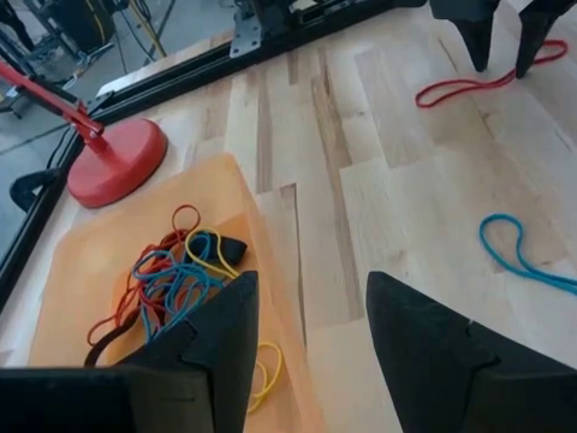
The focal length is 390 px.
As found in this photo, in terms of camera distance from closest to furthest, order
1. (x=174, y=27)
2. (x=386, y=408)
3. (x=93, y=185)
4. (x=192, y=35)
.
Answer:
(x=386, y=408) < (x=93, y=185) < (x=192, y=35) < (x=174, y=27)

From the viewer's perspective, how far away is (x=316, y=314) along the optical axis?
285 mm

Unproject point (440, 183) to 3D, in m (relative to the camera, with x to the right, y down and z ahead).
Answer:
(0.123, -0.027, 0.319)

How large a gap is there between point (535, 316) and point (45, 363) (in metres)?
0.345

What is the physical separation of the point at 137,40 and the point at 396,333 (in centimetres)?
394.9

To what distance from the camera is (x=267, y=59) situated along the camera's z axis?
0.571 meters

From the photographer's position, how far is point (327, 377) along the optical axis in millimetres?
254

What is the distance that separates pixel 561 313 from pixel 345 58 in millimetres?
381

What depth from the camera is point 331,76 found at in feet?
1.579

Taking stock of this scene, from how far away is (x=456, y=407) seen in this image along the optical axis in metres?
0.063

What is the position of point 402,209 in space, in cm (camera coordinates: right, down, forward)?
(9.1, -0.5, 31.6)

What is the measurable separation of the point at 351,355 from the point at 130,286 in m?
0.224

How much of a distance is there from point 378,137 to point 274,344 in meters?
0.219

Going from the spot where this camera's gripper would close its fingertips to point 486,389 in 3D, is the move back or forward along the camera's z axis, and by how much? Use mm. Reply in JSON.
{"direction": "back", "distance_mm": 54}

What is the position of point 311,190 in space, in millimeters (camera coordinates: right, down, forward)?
(22, -24, 369)

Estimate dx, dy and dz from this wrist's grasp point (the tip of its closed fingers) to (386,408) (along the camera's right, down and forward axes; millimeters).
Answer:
(50, 93, 120)

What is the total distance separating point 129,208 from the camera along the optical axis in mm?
369

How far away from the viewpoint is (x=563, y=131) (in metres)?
0.306

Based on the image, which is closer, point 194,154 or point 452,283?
point 452,283

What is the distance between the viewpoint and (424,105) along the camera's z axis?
15.16 inches

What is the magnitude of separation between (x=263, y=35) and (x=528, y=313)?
0.494 metres

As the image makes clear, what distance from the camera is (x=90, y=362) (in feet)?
1.002

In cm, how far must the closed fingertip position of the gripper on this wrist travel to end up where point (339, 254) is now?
20.5

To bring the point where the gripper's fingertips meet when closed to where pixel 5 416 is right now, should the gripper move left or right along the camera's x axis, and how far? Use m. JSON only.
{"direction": "left", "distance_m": 0.033}

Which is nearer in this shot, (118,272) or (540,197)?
(540,197)

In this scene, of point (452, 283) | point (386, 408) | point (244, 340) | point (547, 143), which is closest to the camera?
point (244, 340)

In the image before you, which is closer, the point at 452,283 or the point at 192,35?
the point at 452,283
